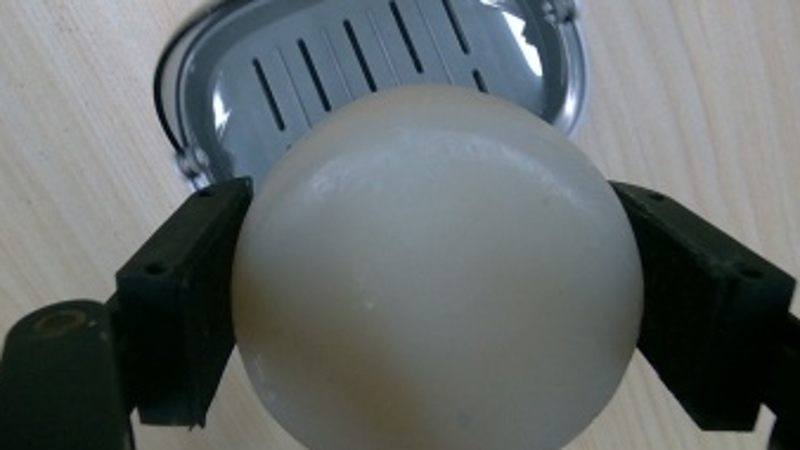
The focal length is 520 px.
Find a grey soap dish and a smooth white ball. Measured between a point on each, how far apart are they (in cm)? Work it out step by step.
Grey soap dish: pixel (424, 1), depth ≈ 19.3 cm
Smooth white ball: pixel (439, 280), depth ≈ 7.4 cm
Offset in the image plane ≈ 8.2 cm
Depth offset = 19.3 − 7.4 = 11.9 cm
Total distance = √(offset in the image plane² + depth offset²) = √(8.2² + 11.9²) = 14.5 cm
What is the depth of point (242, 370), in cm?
23.1
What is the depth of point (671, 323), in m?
0.077
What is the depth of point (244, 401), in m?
0.234
